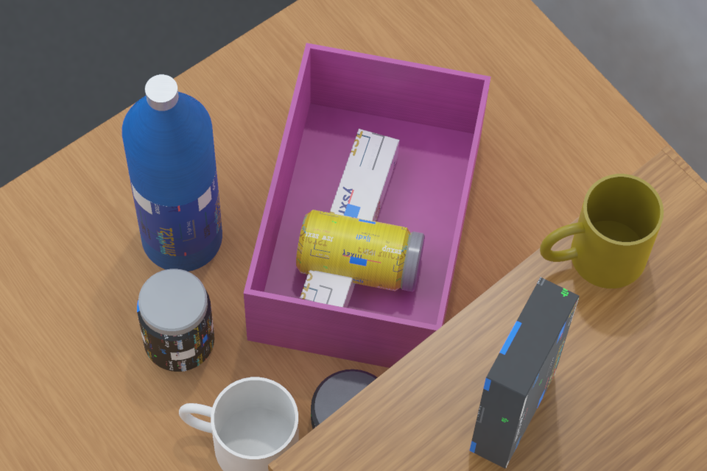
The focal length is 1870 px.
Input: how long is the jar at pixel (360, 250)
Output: ~0.13 meters
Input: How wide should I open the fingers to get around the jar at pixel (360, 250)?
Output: ~0.07 meters
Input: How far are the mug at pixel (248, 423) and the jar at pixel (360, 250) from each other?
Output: ~0.21 meters
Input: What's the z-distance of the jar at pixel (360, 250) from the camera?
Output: ~1.94 meters
